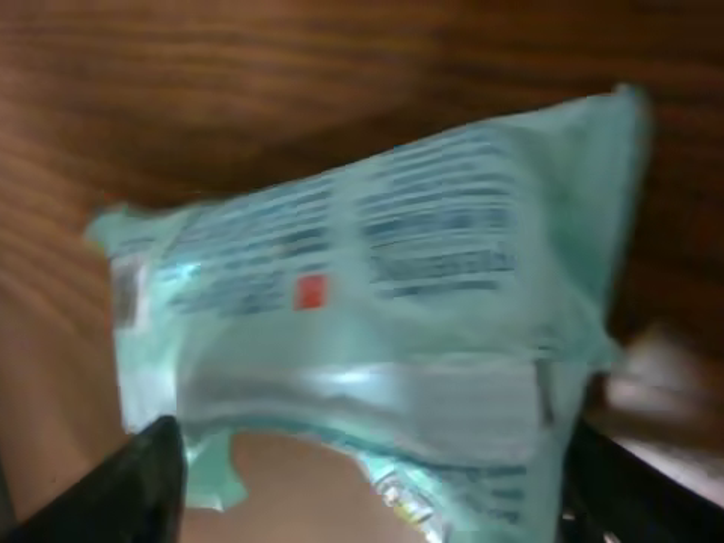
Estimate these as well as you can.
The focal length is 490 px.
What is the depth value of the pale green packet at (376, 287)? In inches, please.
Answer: 3.1 in or so.
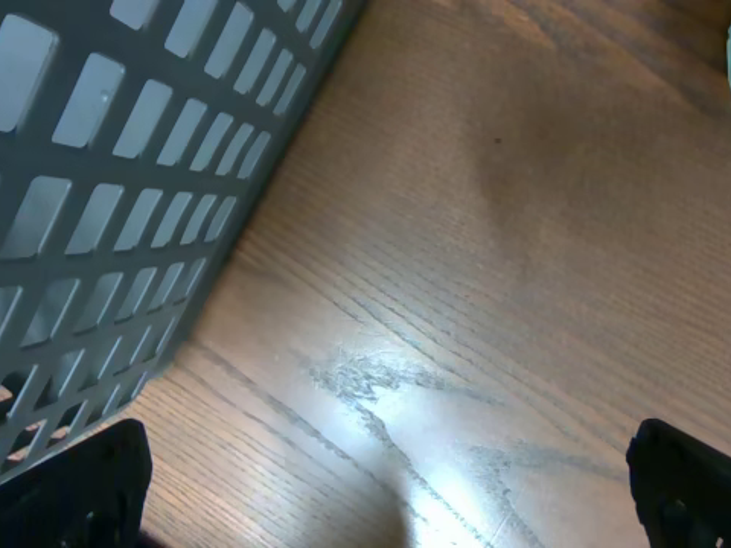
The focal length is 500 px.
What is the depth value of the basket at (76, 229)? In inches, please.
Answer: 6.2 in or so.
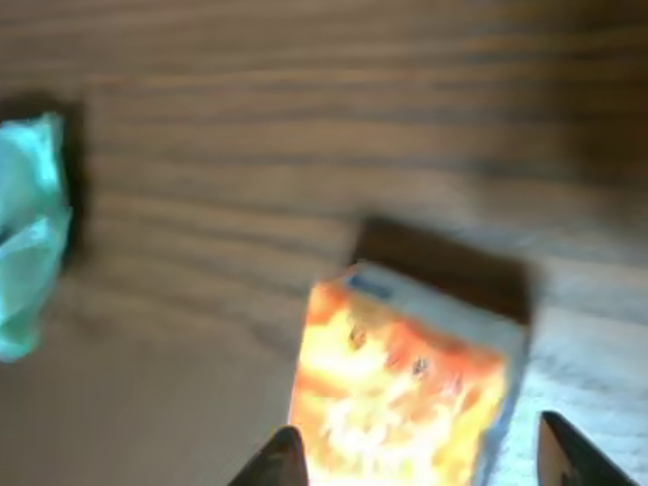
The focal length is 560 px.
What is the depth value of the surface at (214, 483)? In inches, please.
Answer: 8.2 in or so.
